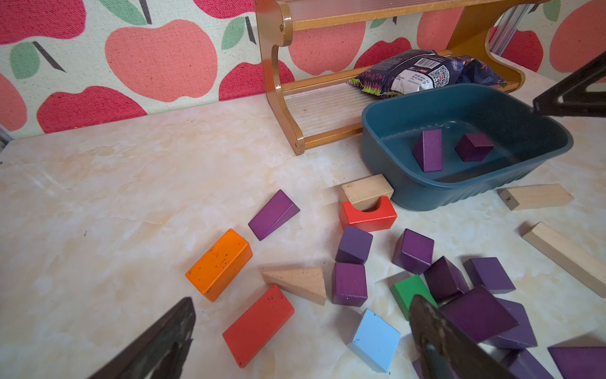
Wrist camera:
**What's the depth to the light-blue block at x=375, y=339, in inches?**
Approximately 6.7 in.

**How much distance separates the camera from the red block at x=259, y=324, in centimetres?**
It's 19.0 cm away.

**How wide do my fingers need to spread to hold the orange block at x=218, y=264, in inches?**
1.5 in, roughly.

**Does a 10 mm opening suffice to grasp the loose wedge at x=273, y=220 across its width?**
no

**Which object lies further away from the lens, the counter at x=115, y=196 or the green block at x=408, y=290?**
That's the counter.

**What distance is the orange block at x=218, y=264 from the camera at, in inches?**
Close to 8.2 in.

